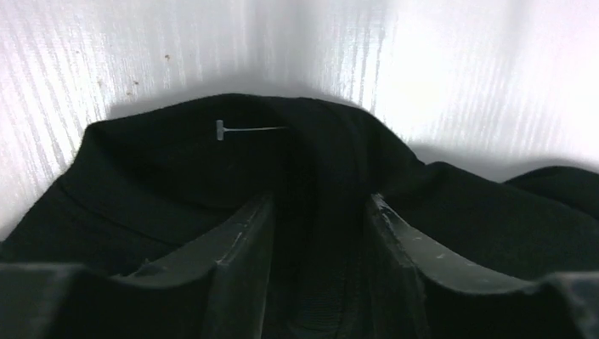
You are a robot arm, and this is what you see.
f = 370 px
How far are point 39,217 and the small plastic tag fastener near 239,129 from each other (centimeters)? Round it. 8
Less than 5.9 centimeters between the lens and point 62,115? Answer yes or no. No
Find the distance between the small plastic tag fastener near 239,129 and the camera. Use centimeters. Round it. 13
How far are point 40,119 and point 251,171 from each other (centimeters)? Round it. 7
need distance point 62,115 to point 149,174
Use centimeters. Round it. 3
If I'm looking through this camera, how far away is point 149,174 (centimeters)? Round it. 13
